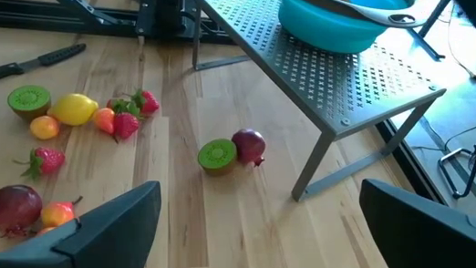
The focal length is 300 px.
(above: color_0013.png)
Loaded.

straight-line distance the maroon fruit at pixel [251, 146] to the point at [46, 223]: 25 cm
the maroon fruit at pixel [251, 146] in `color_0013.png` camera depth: 39 cm
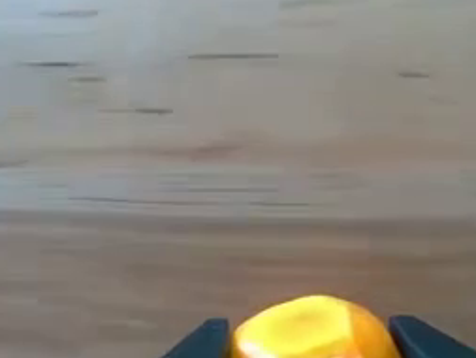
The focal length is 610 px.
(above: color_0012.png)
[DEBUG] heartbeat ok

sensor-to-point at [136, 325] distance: 13 cm
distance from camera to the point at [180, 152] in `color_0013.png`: 41 cm
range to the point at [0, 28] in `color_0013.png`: 53 cm
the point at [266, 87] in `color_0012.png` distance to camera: 14 cm
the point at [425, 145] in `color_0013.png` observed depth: 181 cm
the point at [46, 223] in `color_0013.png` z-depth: 29 cm
